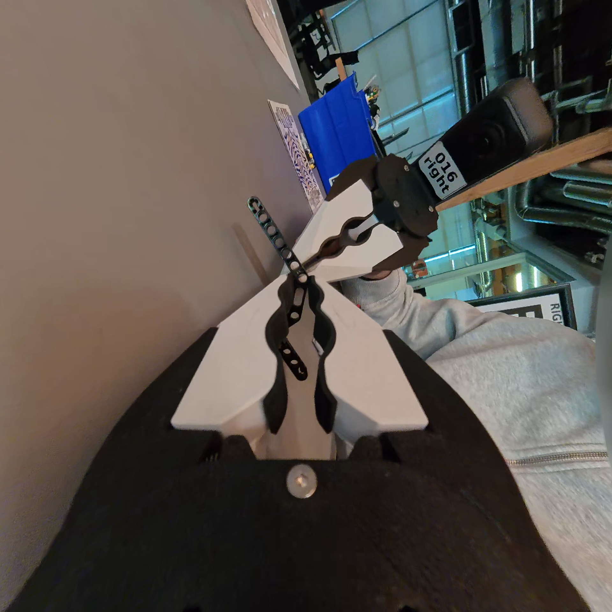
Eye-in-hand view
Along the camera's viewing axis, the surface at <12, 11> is 8.3 cm out.
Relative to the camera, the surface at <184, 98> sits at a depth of 15.7 cm.
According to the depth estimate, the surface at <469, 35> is 424.6 cm from the camera.
